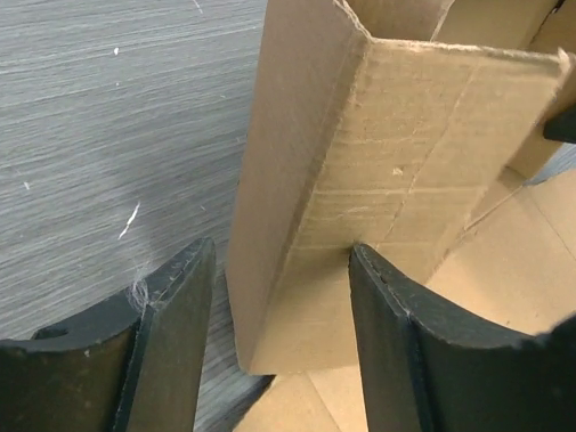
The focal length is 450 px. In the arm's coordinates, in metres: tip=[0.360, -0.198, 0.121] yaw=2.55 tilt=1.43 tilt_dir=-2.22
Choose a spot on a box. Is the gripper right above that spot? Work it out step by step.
Box: pixel (414, 63)
Spot straight below the gripper: (278, 246)
Gap right in the picture ≈ 0.003 m
Gap up in the picture ≈ 0.012 m
Picture right, in the arm's axes = (cos(yaw), sin(yaw)) = (cos(2.55), sin(2.55)) = (-0.830, 0.558)
Picture up, in the arm's axes = (-sin(yaw), cos(yaw)) = (-0.558, -0.830)
Move = gap right * picture right + gap up * picture up = 0.003 * (-0.830, 0.558) + 0.012 * (-0.558, -0.830) = (-0.009, -0.008) m
New position = tip + move = (0.360, -0.198) + (-0.009, -0.008) = (0.351, -0.206) m
Length of the move = sqrt((-0.009)^2 + (-0.008)^2) = 0.012 m
Lined up (within 0.02 m)? 0.012 < 0.02, so yes
